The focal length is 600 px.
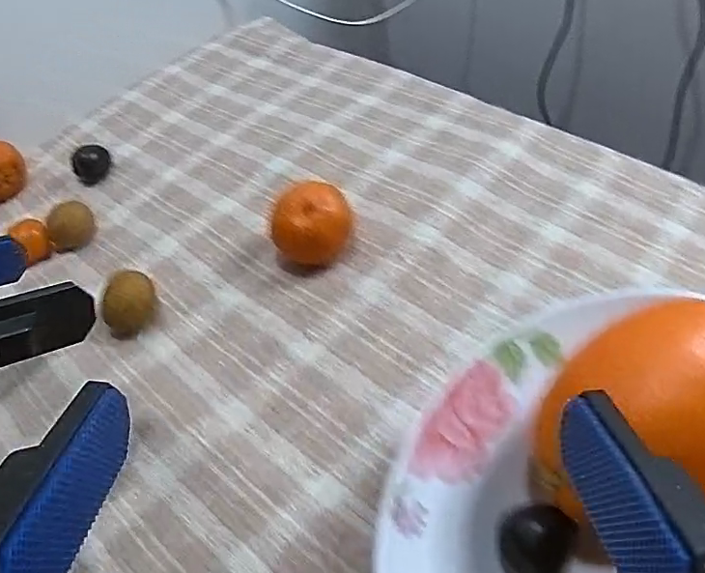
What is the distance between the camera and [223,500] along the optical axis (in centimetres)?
21.6

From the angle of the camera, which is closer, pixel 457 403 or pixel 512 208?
pixel 457 403

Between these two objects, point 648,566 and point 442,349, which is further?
point 442,349

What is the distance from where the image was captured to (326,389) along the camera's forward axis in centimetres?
24.3

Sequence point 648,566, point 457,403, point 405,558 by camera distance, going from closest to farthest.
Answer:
point 648,566 < point 405,558 < point 457,403

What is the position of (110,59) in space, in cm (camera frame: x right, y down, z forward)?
(-18.7, -17.3, 40.9)

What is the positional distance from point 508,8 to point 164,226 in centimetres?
39.3

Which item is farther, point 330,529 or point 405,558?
point 330,529

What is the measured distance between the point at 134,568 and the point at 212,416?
72mm

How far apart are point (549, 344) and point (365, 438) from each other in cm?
7.8

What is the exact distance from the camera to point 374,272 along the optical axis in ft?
0.916

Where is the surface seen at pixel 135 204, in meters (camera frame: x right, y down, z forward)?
(-0.129, -0.048, 0.336)

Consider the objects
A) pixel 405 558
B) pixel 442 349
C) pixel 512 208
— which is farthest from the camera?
pixel 512 208

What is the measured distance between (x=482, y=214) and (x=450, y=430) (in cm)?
13.6

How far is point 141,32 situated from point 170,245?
0.718 ft

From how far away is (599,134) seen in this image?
1.754 feet

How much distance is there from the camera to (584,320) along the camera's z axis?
0.208 metres

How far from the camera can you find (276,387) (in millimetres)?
247

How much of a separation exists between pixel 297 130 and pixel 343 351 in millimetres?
167

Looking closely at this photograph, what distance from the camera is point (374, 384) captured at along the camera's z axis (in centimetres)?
24.2

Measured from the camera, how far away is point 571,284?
0.261 meters

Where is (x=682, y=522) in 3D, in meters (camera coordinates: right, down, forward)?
(0.050, 0.037, 0.075)

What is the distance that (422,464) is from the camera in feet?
0.604
